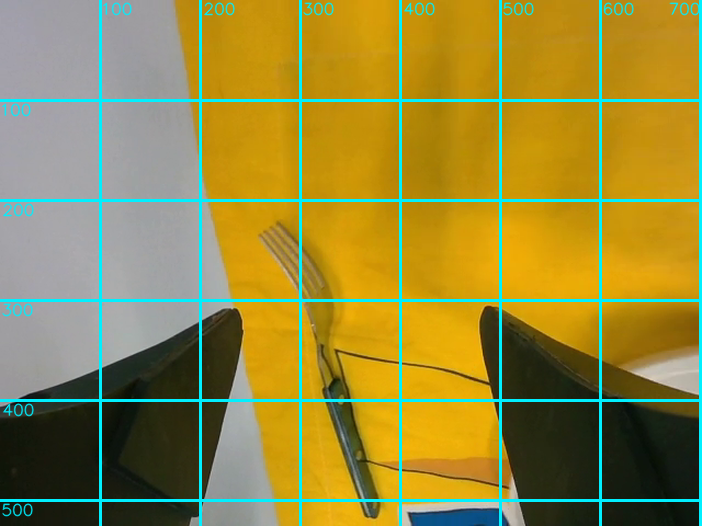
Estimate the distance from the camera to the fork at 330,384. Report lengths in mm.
Approx. 253 millimeters.
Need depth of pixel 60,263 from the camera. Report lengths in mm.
Approx. 274 millimeters.
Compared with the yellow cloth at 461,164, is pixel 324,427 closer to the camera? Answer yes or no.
No.
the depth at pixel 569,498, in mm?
Approx. 86 millimeters.
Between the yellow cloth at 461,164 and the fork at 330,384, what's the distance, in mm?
Approx. 145 millimeters.
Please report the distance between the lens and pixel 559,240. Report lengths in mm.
Approx. 195 millimeters.
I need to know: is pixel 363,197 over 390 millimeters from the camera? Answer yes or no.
No.
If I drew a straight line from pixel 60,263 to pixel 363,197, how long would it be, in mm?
Approx. 208 millimeters.
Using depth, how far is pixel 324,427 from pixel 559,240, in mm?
Approx. 183 millimeters.
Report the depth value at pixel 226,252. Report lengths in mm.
Approx. 240 millimeters.
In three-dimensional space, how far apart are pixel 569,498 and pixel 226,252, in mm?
Approx. 200 millimeters.
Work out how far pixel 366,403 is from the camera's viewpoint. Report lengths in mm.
Approx. 261 millimeters.
